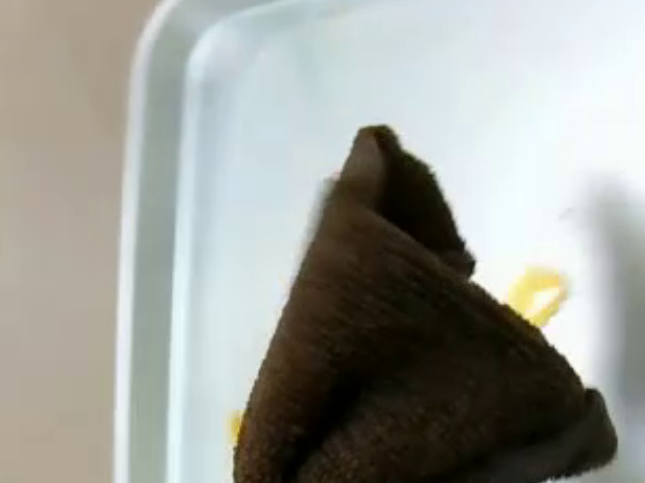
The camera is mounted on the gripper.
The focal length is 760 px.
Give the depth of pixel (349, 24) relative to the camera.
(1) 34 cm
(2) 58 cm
(1)
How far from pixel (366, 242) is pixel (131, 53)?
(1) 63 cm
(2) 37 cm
(2)
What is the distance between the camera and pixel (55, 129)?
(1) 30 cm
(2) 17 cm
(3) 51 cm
(3)
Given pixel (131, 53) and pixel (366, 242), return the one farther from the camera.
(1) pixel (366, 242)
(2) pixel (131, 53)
(2)
